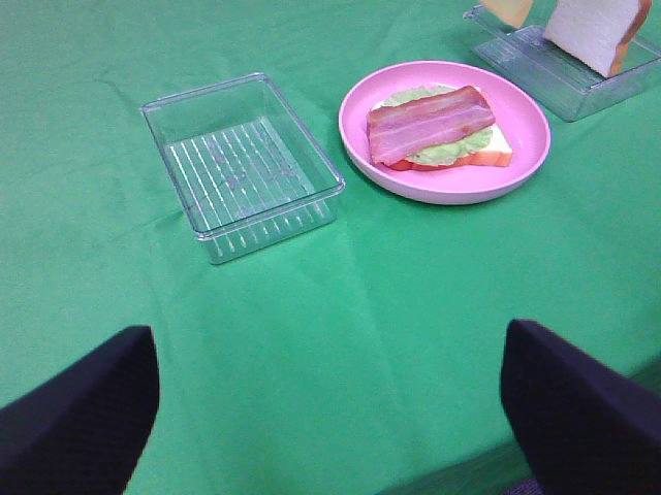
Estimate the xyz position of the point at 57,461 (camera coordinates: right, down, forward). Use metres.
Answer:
(-0.041, 0.036, 0.078)

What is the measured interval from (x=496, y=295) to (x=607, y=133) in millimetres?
263

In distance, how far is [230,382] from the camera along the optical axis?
0.372 meters

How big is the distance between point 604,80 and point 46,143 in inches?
23.09

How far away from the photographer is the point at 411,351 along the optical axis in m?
0.389

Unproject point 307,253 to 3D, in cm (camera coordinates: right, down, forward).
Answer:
(-1.9, 2.5, 44.7)

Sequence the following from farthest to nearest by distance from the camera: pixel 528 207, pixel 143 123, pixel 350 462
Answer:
pixel 143 123 > pixel 528 207 > pixel 350 462

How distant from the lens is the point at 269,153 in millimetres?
530

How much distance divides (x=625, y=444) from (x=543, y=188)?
46.1cm

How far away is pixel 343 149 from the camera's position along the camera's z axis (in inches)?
21.13

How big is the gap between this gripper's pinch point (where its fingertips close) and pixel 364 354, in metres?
0.275

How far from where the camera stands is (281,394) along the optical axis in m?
0.366

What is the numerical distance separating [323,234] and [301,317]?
0.284ft

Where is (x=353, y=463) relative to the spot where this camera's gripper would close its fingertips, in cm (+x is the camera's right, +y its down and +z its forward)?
(1.7, 12.5, 21.6)

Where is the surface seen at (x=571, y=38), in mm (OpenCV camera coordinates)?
(301, -231, 636)

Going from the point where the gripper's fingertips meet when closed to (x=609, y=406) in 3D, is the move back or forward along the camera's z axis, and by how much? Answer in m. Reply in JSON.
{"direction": "back", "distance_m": 0.039}

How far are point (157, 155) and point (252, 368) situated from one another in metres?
0.263

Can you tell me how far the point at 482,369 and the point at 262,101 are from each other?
0.350m

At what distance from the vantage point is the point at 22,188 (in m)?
0.497

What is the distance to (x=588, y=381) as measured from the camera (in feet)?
0.293

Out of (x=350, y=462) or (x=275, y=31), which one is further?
(x=275, y=31)

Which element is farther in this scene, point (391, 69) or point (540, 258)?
point (391, 69)

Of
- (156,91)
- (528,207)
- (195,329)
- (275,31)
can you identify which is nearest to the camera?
(195,329)

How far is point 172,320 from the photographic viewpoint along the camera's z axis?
0.405 metres

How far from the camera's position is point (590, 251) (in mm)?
452

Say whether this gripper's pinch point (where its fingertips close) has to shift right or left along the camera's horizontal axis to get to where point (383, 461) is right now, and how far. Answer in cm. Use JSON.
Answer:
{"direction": "right", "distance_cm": 3.6}

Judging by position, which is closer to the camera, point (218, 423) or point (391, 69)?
point (218, 423)
